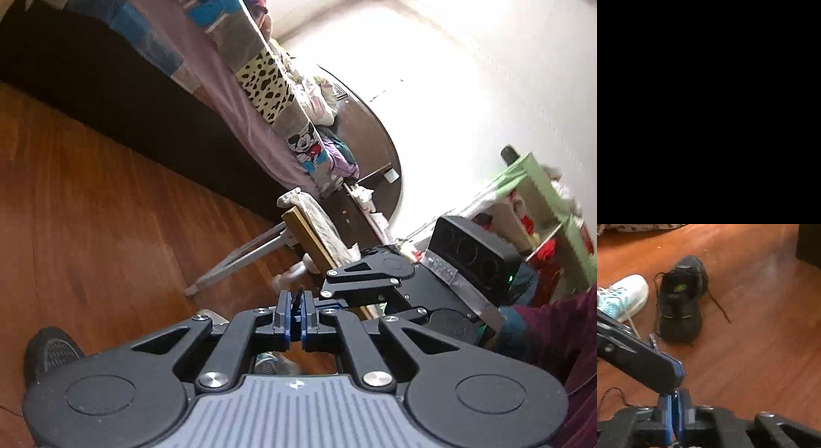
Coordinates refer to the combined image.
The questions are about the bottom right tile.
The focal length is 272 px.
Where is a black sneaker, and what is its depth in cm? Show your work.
Location: (682, 298)
Opposite edges: (657, 299), (701, 300)
Apparent span = sqrt((701 - 657)^2 + (300 - 299)^2) = 44 px
Actual span ≈ 9.3 cm
Depth = focal length * actual span / apparent span = 272 * 9.3 / 44 = 57.5 cm
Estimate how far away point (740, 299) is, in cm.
65.4
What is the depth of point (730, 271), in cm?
73.6
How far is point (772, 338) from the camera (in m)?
0.56
